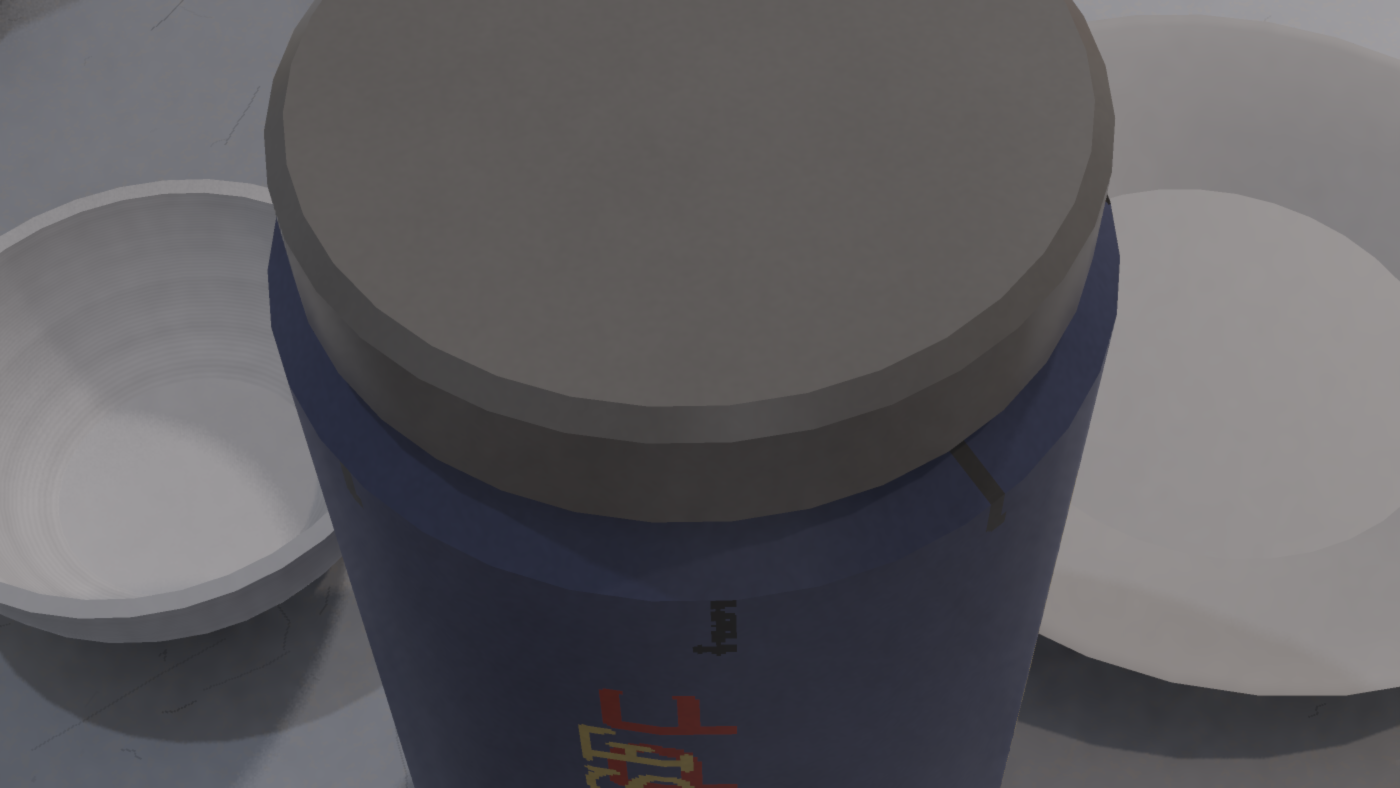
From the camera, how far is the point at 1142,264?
0.340 m

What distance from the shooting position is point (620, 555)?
160 mm

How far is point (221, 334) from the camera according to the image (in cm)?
32.8

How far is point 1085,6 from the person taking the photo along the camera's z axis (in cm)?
38.5

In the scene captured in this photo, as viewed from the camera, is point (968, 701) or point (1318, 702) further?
point (1318, 702)

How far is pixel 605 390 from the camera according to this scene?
14.8cm

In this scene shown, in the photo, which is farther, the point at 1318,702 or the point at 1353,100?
the point at 1353,100

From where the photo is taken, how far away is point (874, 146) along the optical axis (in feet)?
0.533

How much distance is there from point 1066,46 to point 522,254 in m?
0.052

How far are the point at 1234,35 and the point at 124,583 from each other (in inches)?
8.50

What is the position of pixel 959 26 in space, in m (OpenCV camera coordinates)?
(0.023, -0.032, 0.171)

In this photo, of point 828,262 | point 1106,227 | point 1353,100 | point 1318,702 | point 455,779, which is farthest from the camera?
point 1353,100

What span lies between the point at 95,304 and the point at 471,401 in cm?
19.2

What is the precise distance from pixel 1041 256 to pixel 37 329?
0.697 ft

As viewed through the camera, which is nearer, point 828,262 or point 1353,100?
point 828,262

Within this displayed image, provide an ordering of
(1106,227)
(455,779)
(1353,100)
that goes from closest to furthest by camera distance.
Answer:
(1106,227) → (455,779) → (1353,100)

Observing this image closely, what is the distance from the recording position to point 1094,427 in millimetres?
319

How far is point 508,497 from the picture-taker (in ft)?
0.529

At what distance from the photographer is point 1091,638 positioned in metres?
0.281

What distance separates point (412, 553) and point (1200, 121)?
0.224 m

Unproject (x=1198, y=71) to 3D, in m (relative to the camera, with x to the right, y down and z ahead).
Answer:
(0.090, -0.059, 0.354)

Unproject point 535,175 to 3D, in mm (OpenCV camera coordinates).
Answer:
(-14, -18, 161)

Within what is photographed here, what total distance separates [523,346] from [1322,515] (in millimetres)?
195
